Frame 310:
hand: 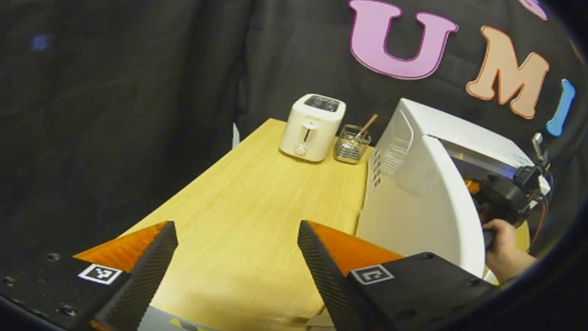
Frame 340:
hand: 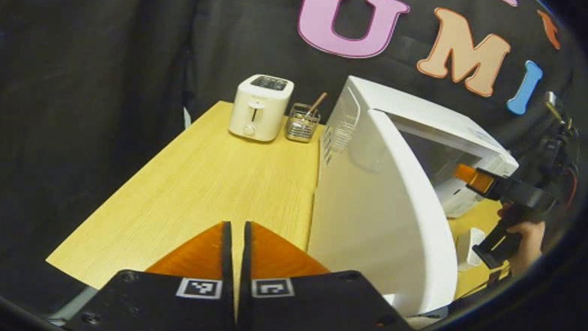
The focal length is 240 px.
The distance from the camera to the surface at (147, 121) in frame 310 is 18.3 inches.
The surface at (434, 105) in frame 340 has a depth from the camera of 21.4 inches.
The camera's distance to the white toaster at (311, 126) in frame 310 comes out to 21.8 inches.
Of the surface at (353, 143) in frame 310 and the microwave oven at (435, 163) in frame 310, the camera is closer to the microwave oven at (435, 163) in frame 310.
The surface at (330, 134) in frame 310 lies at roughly 22.9 inches from the camera.
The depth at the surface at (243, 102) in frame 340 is 20.9 inches.
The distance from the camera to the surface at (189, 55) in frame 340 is 25.1 inches.
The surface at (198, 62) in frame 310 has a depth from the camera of 20.8 inches.
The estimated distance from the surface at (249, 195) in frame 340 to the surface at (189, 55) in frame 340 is 22.0 inches.
